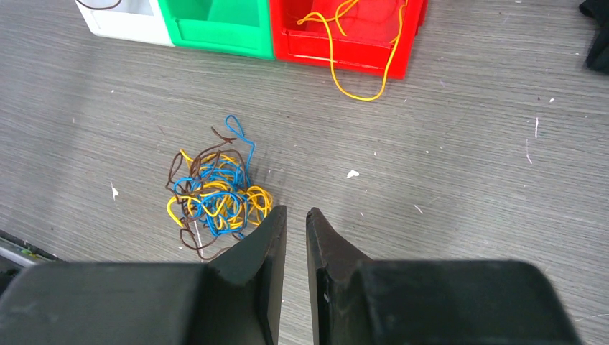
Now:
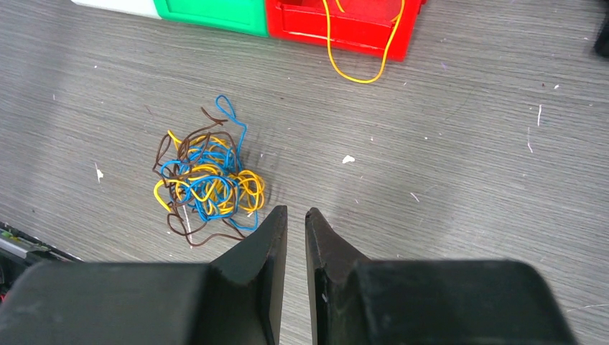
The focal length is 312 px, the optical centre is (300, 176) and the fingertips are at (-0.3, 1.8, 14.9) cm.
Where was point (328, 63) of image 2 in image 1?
[332, 82]
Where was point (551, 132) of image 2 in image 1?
[549, 144]
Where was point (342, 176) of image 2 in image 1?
[347, 190]
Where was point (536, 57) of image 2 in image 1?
[530, 73]
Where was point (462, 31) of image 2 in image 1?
[458, 50]
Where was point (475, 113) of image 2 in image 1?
[474, 127]
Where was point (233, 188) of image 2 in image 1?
[243, 204]
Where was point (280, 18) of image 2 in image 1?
[285, 42]
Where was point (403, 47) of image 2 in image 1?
[402, 66]
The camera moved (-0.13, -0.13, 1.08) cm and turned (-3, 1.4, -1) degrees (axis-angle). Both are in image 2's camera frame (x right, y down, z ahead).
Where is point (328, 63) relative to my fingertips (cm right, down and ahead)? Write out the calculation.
Same point in image 1: (332, 82)
Lens distortion: small
Without the rotation = (332, 82) rotated by (3, -1.4, 1) degrees = (327, 65)
Parallax in y = 65 - 63 = 2 px, too small to triangulate
Estimated depth ~ 29.0 cm
Right of the camera = (x - centre x) * depth / focal length = (328 - 300) * 29.0 / 312 = 2.6 cm
Down from the camera = (y - centre y) * depth / focal length = (63 - 176) * 29.0 / 312 = -10.5 cm
Offset = (right, down, depth) - fingertips = (2.6, -10.5, 29.0) - (-0.3, 1.8, 14.9) = (2.9, -12.3, 14.1) cm
If I closed now, would that point be between the fingertips? no
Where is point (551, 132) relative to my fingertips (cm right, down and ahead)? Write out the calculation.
Same point in image 1: (549, 144)
Lens distortion: small
Without the rotation = (549, 144) rotated by (3, -1.4, 1) degrees = (539, 132)
Parallax in x = 539 - 551 = -12 px
Pixels from centre = 539 - 300 = 239 px
Depth = (focal length * move right - pixels from centre * move ahead) / parallax = (312 * (-0.13) - 239 * 1.08) / (-12) = (-40.56 - 258.12) / (-12) = -298.68 / (-12) = 24.9 cm
Right of the camera ~ 20.4 cm
Down from the camera ~ -3.5 cm
Offset = (right, down, depth) - fingertips = (20.4, -3.5, 24.9) - (-0.3, 1.8, 14.9) = (20.7, -5.3, 10.0) cm
If I closed now, would that point be between the fingertips? no
